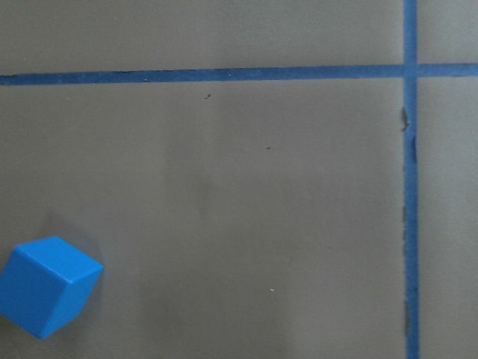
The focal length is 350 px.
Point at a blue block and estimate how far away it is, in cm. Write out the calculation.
Pixel: (48, 278)
Endpoints: (7, 261), (81, 308)
Span in the image = sqrt((81 - 7)**2 + (308 - 261)**2) = 88 px
Physical span ~ 6.7 cm
Depth = focal length * physical span / span in the image = 350 * 6.7 / 88 = 26.6 cm
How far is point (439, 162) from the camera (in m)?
0.267
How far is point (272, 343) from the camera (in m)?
0.280
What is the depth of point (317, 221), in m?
0.276
